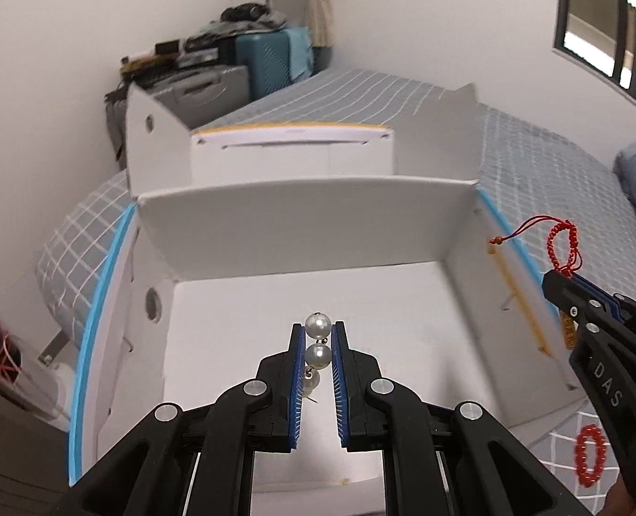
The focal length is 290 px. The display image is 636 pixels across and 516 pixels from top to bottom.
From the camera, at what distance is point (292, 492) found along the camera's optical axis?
17.1 centimetres

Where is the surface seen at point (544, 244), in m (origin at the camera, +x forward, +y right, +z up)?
(0.407, 0.414, 0.027)

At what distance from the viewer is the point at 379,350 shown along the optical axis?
260mm

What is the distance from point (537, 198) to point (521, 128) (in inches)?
21.20

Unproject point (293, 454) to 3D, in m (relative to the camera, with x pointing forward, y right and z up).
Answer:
(0.194, -0.020, -0.159)

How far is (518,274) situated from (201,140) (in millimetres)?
466

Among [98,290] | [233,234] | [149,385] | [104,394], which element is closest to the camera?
[104,394]

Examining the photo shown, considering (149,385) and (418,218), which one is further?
(418,218)

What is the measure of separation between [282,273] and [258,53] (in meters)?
0.89

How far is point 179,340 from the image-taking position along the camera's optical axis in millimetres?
254

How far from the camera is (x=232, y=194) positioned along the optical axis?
22.9 centimetres

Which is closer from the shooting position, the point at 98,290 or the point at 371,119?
the point at 98,290

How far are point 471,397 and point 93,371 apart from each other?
1.021 ft

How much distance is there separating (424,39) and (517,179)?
2.492ft

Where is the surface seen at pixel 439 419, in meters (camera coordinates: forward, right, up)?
(0.065, 0.034, -0.044)

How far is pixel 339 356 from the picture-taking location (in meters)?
0.09

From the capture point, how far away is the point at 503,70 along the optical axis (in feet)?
2.59

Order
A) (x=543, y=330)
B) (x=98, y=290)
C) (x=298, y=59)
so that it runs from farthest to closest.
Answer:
(x=298, y=59), (x=543, y=330), (x=98, y=290)

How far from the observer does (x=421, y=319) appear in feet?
0.94

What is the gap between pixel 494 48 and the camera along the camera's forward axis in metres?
0.75

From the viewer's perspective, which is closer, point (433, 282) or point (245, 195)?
point (245, 195)

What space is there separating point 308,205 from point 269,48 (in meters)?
0.93

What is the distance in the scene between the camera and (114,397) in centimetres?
14.1
